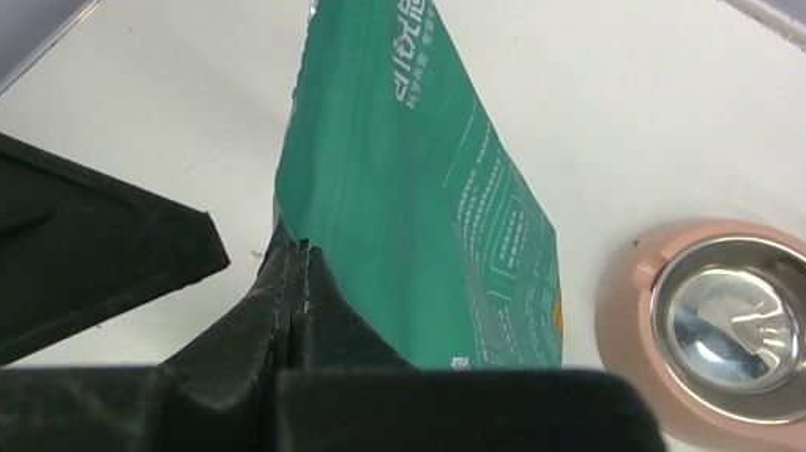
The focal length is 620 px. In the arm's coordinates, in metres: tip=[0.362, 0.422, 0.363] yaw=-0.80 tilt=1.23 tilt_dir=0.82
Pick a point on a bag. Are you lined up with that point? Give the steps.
Bag: at (396, 175)
Spot straight below the gripper: (377, 362)
Gap right in the picture ≈ 0.024 m
Gap up in the picture ≈ 0.027 m
Picture right, in the arm's axes = (cos(yaw), sin(yaw)) = (cos(-0.80), sin(-0.80)) = (0.697, -0.717)
Picture up, in the arm's axes = (-sin(yaw), cos(yaw)) = (0.717, 0.697)
Move = gap right × picture right + gap up × picture up = 0.024 × (0.697, -0.717) + 0.027 × (0.717, 0.697) = (0.036, 0.002) m
New position = tip + move = (0.362, 0.422) + (0.036, 0.002) = (0.398, 0.424) m
Length of the move = √(0.036² + 0.002²) = 0.036 m
Lined up (within 0.02 m)? 0.036 ≥ 0.02, so no
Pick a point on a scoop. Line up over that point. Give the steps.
Scoop: at (712, 309)
Spot straight below the gripper: (377, 362)
Gap right in the picture ≈ 0.234 m
Gap up in the picture ≈ 0.029 m
Picture right, in the arm's axes = (cos(yaw), sin(yaw)) = (cos(-0.80), sin(-0.80)) = (0.697, -0.717)
Picture up, in the arm's axes = (-sin(yaw), cos(yaw)) = (0.717, 0.697)
Move = gap right × picture right + gap up × picture up = 0.234 × (0.697, -0.717) + 0.029 × (0.717, 0.697) = (0.184, -0.148) m
New position = tip + move = (0.362, 0.422) + (0.184, -0.148) = (0.546, 0.274) m
Length of the move = √(0.184² + (-0.148)²) = 0.236 m
Lined up before the move (within 0.02 m)? 0.236 ≥ 0.02, so no
